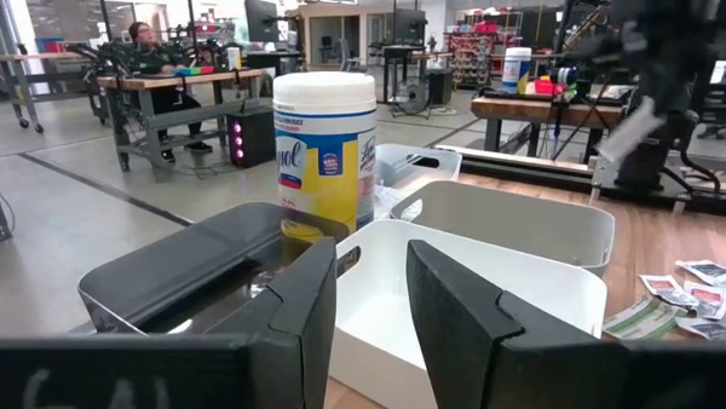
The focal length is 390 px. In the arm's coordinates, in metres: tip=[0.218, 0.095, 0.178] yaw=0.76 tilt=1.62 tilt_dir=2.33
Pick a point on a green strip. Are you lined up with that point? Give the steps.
Green strip: pixel (641, 316)
Where the gripper would land if it went straight down: below the image
Gap right in the image ~ 0.273 m
Gap up in the image ~ 0.216 m
Image right, in the arm's axes = (cos(yaw), sin(yaw)) = (cos(0.76), sin(0.76)) = (0.725, 0.689)
Image up, in the arm's axes = (-sin(yaw), cos(yaw)) = (-0.689, 0.725)
Move = gap right * image right + gap up * image up = 0.273 * (0.725, 0.689) + 0.216 * (-0.689, 0.725) = (0.049, 0.345) m
New position = tip + move = (0.218, 0.095) + (0.049, 0.345) = (0.267, 0.440) m
Distance to move = sqrt(0.049**2 + 0.345**2) = 0.348 m
Lined up (within 0.02 m)? 0.348 >= 0.02, so no
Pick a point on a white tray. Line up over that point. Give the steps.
White tray: pixel (378, 364)
Where the gripper would land if it went straight down: below the image
Gap right in the image ~ 0.015 m
Gap up in the image ~ 0.119 m
Image right, in the arm's axes = (cos(yaw), sin(yaw)) = (cos(0.76), sin(0.76)) = (0.725, 0.689)
Image up, in the arm's axes = (-sin(yaw), cos(yaw)) = (-0.689, 0.725)
Move = gap right * image right + gap up * image up = 0.015 * (0.725, 0.689) + 0.119 * (-0.689, 0.725) = (-0.071, 0.097) m
New position = tip + move = (0.218, 0.095) + (-0.071, 0.097) = (0.147, 0.192) m
Distance to move = sqrt((-0.071)**2 + 0.097**2) = 0.120 m
Already lined up (within 0.02 m)? 0.120 >= 0.02, so no
